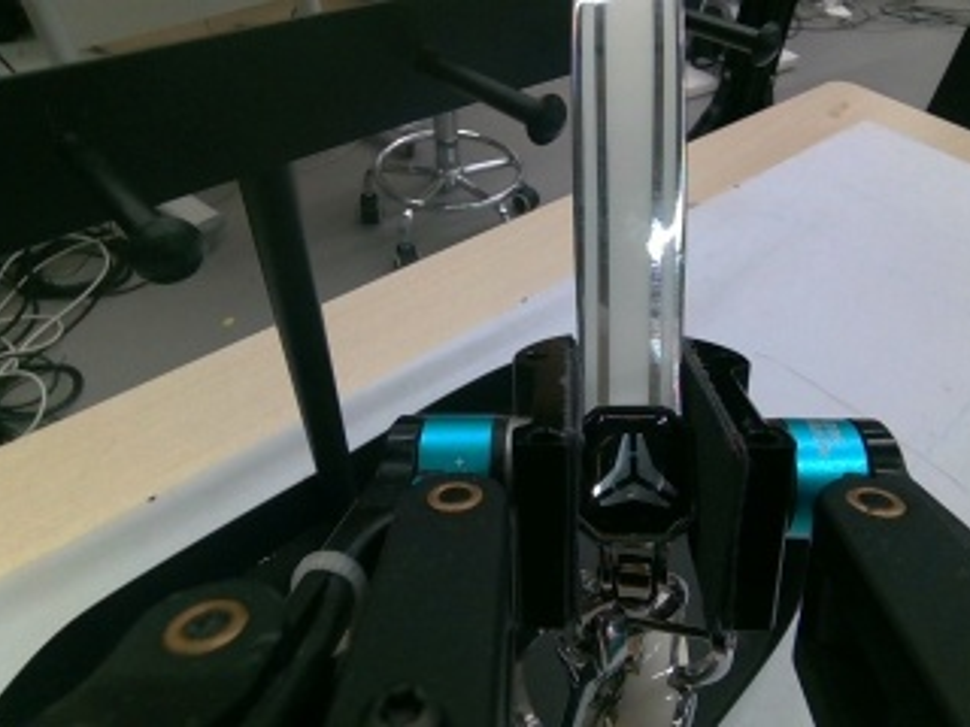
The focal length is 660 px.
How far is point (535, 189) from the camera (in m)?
1.61
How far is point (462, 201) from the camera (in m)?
1.51
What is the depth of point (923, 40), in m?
2.69
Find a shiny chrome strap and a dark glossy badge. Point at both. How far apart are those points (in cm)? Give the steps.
Shiny chrome strap: pixel (628, 183), depth ≈ 9.2 cm
Dark glossy badge: pixel (632, 468), depth ≈ 8.9 cm
Offset in the image plane ≈ 3.9 cm
Depth offset = 9.2 - 8.9 = 0.3 cm
Distance = √(offset in the image plane² + depth offset²) = √(3.9² + 0.3²) = 3.9 cm
